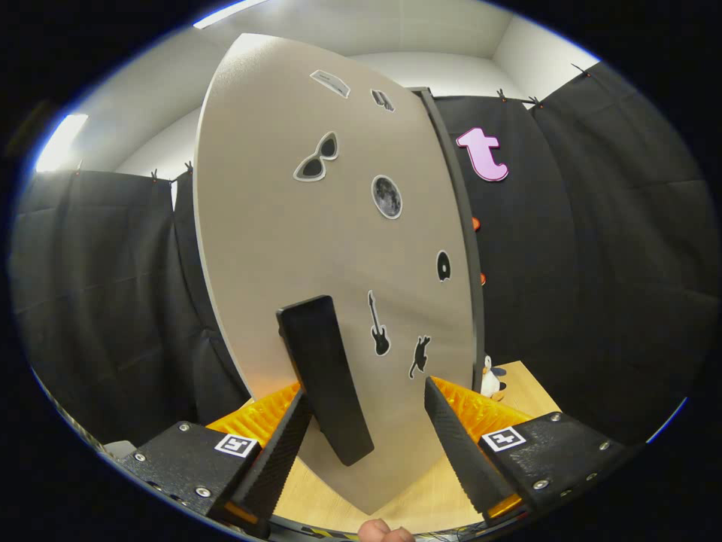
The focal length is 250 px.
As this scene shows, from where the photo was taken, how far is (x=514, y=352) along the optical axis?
28.88 inches

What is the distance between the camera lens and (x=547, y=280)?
671mm

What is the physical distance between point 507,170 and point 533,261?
365 millimetres

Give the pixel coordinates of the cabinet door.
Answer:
(296, 226)

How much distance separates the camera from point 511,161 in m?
0.65

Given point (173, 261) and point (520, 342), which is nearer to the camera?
point (520, 342)

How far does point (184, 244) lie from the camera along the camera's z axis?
929mm

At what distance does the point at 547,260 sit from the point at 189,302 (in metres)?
1.44

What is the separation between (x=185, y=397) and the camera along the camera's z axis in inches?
30.27

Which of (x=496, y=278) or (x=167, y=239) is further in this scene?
(x=167, y=239)

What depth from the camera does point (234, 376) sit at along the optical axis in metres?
0.90

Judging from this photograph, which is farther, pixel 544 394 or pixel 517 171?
pixel 517 171

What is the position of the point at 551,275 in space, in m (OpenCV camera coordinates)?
(0.655, 0.011, 0.664)

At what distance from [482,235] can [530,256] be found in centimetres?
19.3

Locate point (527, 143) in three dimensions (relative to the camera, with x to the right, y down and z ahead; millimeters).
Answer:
(596, -539, 618)

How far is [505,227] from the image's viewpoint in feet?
2.29

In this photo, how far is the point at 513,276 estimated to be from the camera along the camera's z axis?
710mm

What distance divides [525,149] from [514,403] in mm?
933
